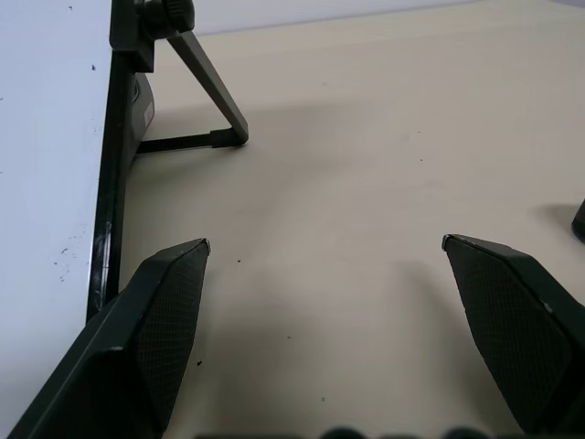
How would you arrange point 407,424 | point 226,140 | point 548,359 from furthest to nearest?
point 226,140
point 407,424
point 548,359

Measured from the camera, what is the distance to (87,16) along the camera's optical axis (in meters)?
0.12

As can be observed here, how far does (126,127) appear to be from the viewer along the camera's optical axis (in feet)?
0.34

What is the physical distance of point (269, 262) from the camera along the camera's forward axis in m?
0.13

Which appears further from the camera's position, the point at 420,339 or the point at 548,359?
the point at 420,339

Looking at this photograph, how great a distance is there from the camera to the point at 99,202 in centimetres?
9.5

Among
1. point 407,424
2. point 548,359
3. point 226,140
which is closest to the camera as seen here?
point 548,359

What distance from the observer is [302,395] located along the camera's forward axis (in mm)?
97

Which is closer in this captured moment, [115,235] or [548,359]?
[548,359]

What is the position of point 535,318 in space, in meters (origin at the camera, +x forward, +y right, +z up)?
(0.065, 0.045, -0.018)

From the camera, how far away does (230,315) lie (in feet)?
0.38

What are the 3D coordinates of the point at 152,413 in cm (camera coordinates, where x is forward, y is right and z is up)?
(6.5, -2.5, -3.5)

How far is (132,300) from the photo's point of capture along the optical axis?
0.07 meters

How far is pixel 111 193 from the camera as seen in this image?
9.5 cm

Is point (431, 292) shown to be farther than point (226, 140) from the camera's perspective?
No

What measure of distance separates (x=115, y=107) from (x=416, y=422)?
118 mm

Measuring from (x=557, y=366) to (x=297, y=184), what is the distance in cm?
12.7

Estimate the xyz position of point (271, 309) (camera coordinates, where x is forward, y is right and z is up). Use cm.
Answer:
(11.7, -0.5, -2.9)

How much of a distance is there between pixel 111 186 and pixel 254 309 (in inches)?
2.24

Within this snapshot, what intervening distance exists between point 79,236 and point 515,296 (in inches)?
4.01

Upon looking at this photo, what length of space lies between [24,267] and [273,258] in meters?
0.08

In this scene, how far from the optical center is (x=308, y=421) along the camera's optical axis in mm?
93

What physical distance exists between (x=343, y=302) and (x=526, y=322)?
57mm
